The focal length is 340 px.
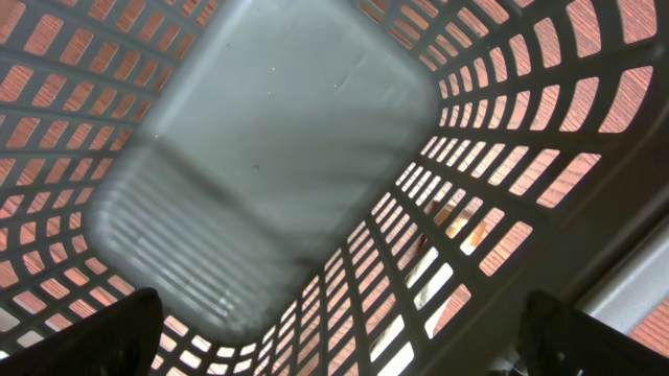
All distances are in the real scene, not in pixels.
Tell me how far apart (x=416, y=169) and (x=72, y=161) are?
0.302 meters

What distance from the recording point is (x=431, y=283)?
0.171m

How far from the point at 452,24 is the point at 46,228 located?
38.7cm

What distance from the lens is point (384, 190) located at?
343mm

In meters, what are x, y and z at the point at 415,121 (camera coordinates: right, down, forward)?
(0.079, -0.067, 0.339)

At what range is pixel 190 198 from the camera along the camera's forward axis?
35.7cm

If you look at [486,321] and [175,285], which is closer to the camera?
[486,321]

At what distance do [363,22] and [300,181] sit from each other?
0.168 meters

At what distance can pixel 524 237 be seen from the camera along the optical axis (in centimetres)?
13.4

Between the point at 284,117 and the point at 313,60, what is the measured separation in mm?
63

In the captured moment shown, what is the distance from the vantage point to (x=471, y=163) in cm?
22.3

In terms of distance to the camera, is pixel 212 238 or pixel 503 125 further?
pixel 212 238

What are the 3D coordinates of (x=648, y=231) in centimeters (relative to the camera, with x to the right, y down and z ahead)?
(8.9, 1.2, 9.6)

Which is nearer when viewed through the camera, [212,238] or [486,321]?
[486,321]

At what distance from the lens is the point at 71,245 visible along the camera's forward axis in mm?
335

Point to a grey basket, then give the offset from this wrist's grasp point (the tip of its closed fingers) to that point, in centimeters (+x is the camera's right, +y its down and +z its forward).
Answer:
(261, 157), offset (-7.5, -6.6, 25.3)

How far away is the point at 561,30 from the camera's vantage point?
0.542 ft

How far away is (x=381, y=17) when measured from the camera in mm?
303
